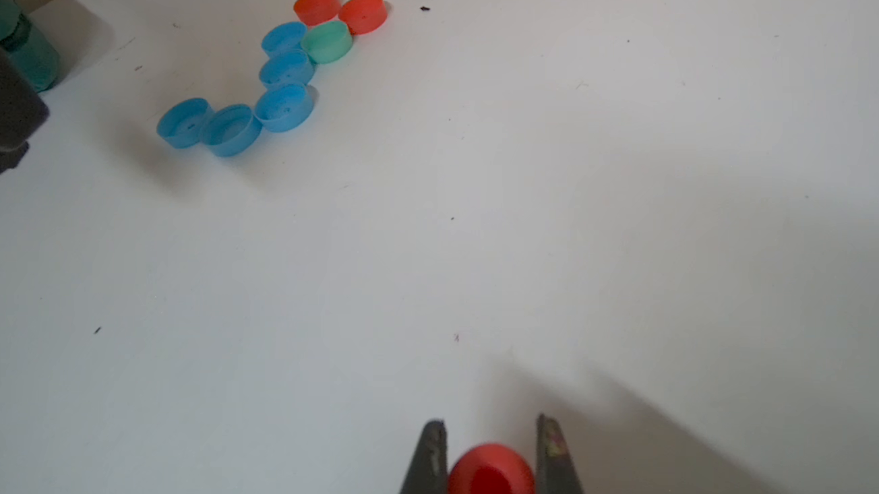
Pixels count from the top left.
- Find: distance between gripper tips and the red cap @ column 316, row 7. Use mm.
- 262 millimeters.
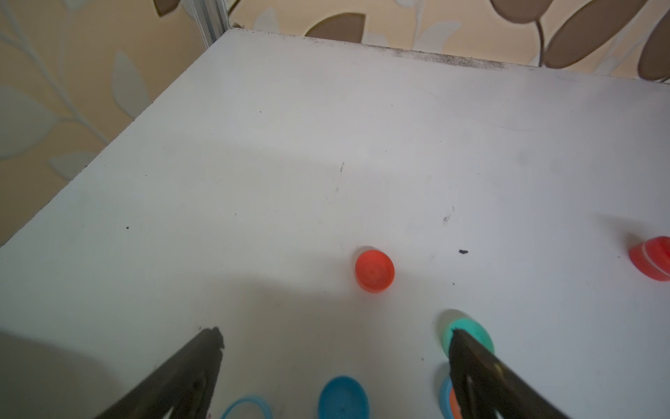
- Find: distance between gripper tips and the red cap @ column 375, row 271. Use mm.
- 72 millimeters.
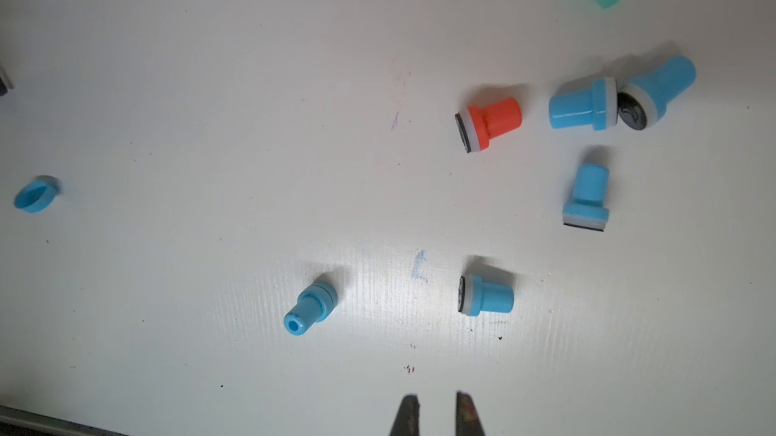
- Find: distance between gripper tips and the blue cap @ column 588, row 107. Use mm.
- 165 millimeters.
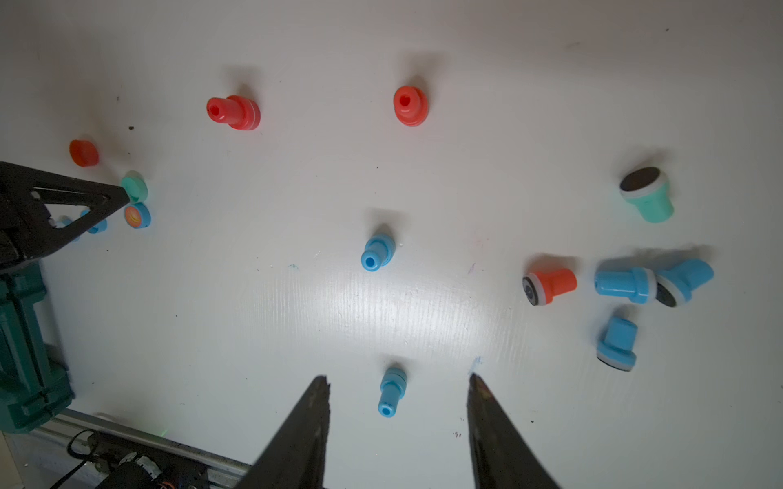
- Find: distance between gripper tips and the blue cap @ column 616, row 353. Use mm.
- 219 millimeters.
